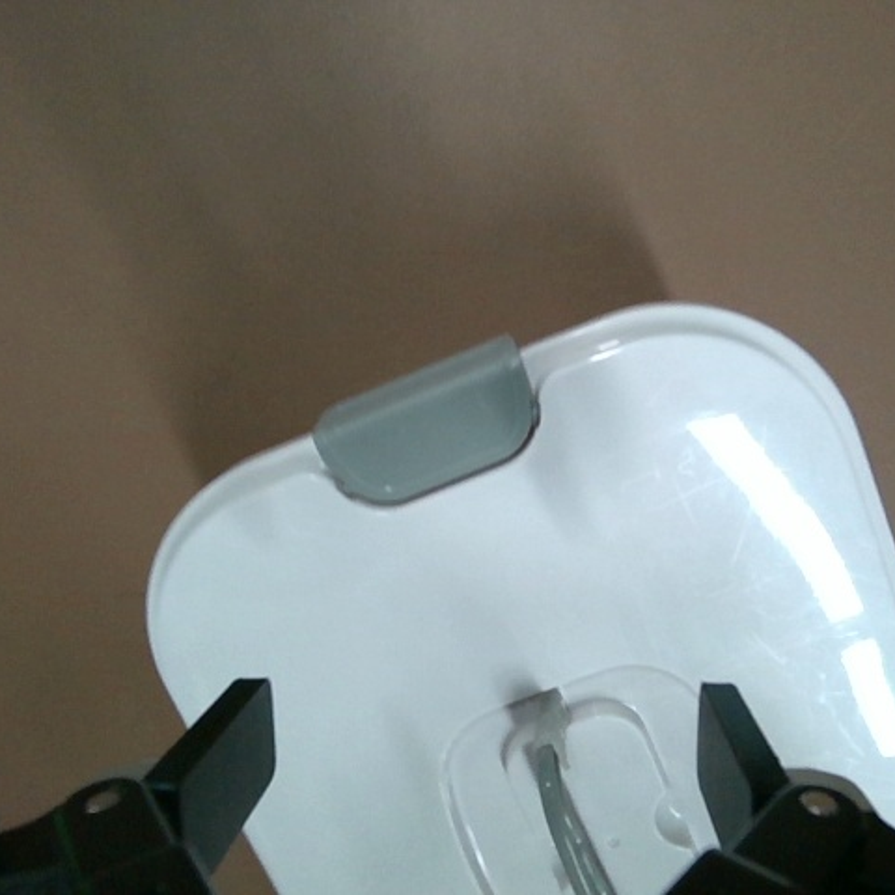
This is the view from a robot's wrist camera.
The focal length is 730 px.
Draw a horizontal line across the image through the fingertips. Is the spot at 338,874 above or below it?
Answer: In the image, the spot at 338,874 is below the fingertips.
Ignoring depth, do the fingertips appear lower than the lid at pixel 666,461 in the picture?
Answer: Yes.
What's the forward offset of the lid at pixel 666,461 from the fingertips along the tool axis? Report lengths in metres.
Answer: Still 0.082 metres.
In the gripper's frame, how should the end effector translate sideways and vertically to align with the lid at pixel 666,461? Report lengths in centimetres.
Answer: The in-plane displacement from the gripper axis to the lid at pixel 666,461 amounts to 5.4 centimetres right and 5.3 centimetres up.
